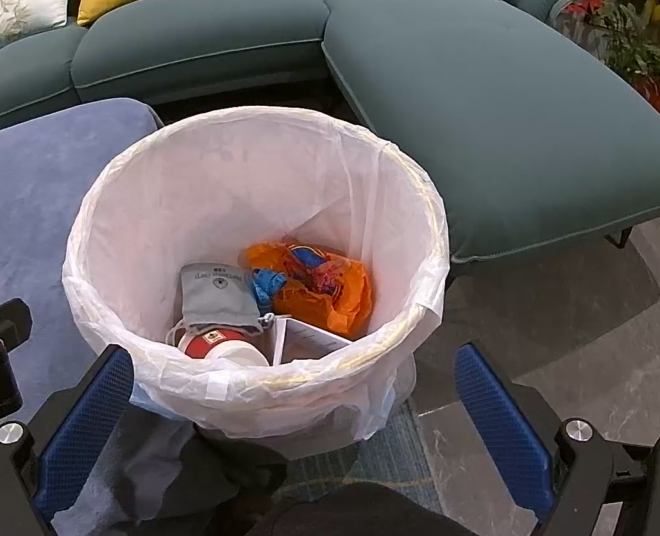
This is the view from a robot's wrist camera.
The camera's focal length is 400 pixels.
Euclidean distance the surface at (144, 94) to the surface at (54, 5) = 53.9 cm
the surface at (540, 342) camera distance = 77.7 cm
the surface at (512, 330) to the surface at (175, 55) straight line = 102.0 cm
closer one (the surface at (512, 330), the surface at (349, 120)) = The surface at (512, 330)
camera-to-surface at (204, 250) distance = 39.4 cm
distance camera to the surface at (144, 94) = 88.3 cm
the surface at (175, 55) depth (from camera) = 82.9 cm
